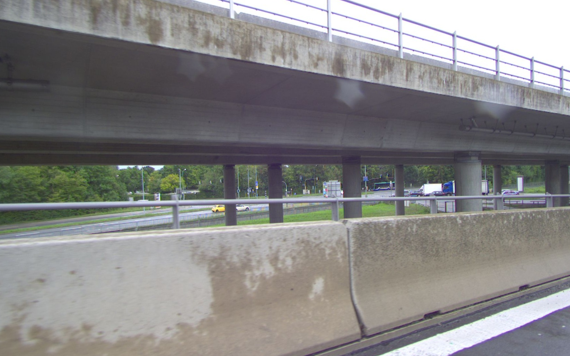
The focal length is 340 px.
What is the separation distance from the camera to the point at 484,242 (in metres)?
4.61

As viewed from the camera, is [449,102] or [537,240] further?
[449,102]

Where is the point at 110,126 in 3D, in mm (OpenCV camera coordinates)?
(-4229, -1190, 8126)

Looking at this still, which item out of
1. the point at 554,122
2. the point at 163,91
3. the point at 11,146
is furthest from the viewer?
the point at 554,122

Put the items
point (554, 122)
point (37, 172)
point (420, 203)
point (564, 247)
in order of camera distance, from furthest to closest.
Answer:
point (37, 172) → point (420, 203) → point (554, 122) → point (564, 247)

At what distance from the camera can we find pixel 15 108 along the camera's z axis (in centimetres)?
703

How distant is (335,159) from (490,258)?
2765cm

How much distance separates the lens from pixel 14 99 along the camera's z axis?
6958mm

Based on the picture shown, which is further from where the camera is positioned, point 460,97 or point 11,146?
point 11,146

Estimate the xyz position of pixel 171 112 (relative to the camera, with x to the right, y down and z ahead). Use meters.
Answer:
(-2.98, -1.63, 8.79)

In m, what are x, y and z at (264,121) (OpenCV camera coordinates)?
(-0.64, -1.65, 10.34)

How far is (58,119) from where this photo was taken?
7495mm

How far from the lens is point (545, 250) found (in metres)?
5.46

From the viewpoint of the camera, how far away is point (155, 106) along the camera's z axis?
28.0ft

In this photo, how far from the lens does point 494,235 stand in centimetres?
474

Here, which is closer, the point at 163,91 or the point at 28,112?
the point at 28,112

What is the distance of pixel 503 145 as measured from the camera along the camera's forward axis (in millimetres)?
18254

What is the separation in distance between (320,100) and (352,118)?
233 cm

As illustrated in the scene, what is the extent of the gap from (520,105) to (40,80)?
13443mm

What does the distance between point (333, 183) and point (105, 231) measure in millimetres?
48819

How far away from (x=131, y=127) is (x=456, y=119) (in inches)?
510

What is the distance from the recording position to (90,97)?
7.70m

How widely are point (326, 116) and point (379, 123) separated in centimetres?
260
